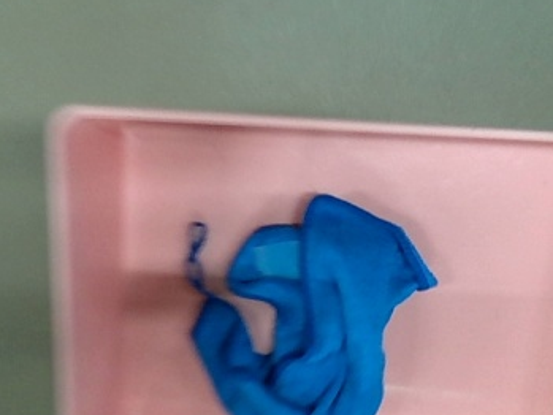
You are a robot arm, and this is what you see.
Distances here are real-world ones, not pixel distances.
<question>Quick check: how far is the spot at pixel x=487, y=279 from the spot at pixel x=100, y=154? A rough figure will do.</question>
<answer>about 256 mm</answer>
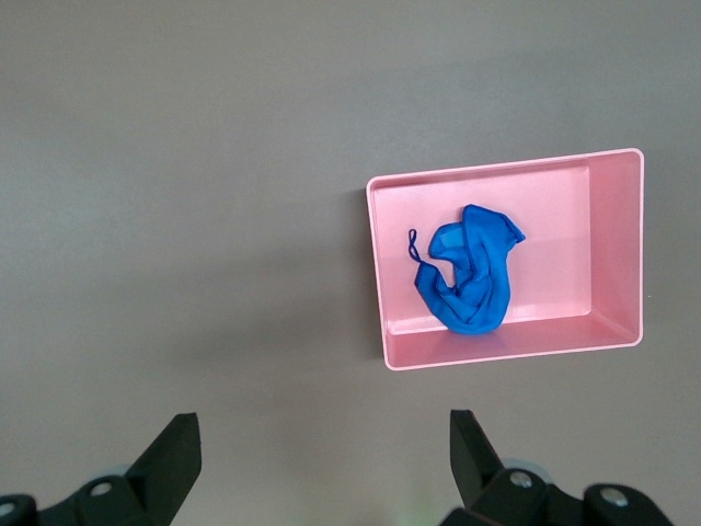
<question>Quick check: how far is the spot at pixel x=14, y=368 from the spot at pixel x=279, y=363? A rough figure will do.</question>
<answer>about 414 mm</answer>
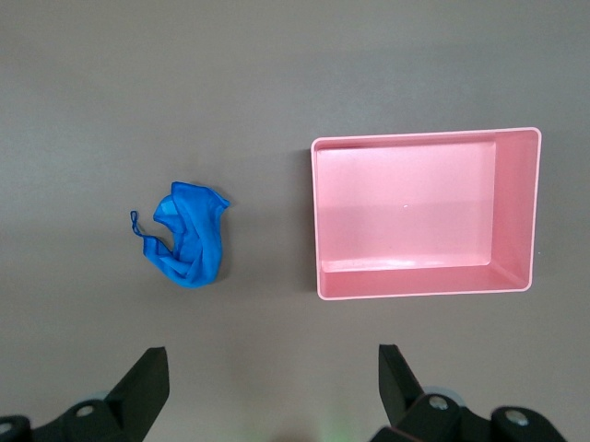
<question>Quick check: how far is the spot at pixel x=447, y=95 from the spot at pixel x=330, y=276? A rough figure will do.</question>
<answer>about 357 mm</answer>
